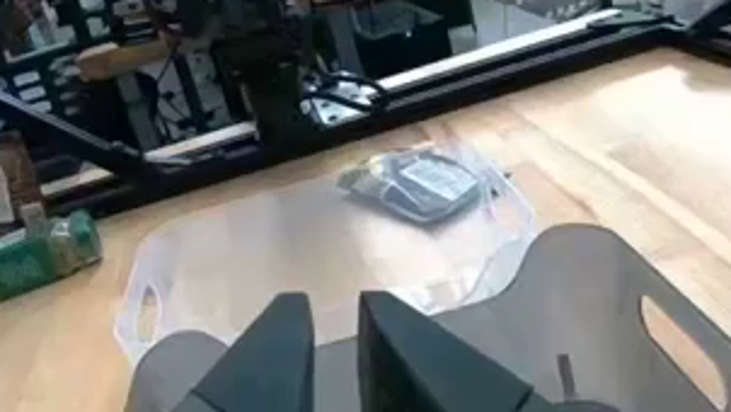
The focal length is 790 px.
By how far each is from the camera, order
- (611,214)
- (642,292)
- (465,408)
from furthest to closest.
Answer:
1. (611,214)
2. (642,292)
3. (465,408)

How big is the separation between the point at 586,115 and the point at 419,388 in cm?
56.6

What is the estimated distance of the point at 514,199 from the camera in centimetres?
51.8

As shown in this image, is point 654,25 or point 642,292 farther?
point 654,25

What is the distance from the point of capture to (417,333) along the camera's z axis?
0.091 m

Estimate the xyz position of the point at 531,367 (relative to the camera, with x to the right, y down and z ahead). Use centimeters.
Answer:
(6.8, 6.7, 34.0)

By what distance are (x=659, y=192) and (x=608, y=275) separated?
7.70 inches

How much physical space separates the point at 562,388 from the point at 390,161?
1.003 feet

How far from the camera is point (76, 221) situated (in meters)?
0.643

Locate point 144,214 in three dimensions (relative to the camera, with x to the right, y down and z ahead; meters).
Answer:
(-0.207, 0.008, 0.712)

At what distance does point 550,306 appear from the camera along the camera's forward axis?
1.088ft

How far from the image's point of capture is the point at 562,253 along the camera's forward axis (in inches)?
12.46

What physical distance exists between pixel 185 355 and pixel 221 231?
10.82 inches

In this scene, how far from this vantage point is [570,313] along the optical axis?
33.1 centimetres

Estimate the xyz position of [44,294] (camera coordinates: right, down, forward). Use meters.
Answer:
(-0.248, 0.068, 0.581)

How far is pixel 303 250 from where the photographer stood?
52.9 centimetres

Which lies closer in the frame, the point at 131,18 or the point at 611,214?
the point at 611,214

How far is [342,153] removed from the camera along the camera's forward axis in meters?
0.730

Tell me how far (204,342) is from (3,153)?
472 mm

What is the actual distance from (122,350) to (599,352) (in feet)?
0.943

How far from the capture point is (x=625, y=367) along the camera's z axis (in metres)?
0.328

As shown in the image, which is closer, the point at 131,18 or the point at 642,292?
the point at 642,292

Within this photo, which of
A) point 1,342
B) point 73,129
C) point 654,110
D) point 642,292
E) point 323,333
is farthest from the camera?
point 73,129
